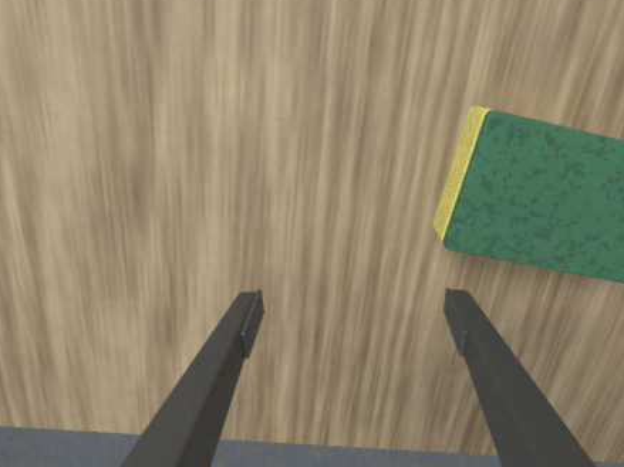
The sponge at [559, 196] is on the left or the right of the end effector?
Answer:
right
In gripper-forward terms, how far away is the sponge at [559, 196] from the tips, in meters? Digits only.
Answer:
0.050
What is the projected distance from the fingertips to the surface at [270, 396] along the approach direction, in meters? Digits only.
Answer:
0.066
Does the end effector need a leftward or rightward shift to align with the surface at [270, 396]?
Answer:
left
